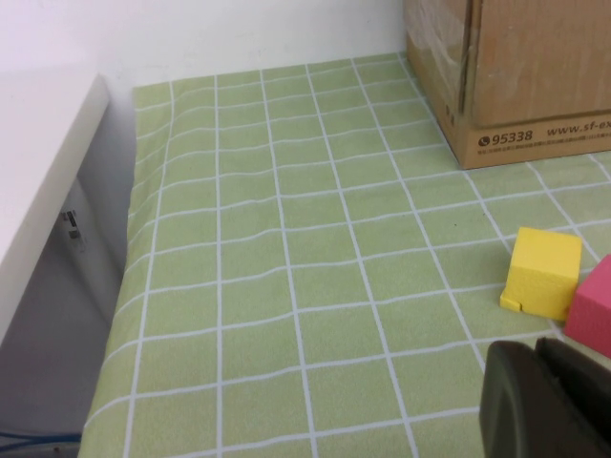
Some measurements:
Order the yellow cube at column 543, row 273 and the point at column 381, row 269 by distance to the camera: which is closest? The yellow cube at column 543, row 273 is closest.
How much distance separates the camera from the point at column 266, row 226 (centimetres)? Depth: 43.7 cm.
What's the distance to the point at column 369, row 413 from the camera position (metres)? Estimated at 0.310 m.
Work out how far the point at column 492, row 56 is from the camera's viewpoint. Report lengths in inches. 15.4 in, roughly.
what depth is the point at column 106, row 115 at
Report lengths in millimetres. It's 667 mm away.
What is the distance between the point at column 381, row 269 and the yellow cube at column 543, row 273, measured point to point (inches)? About 4.1 in.
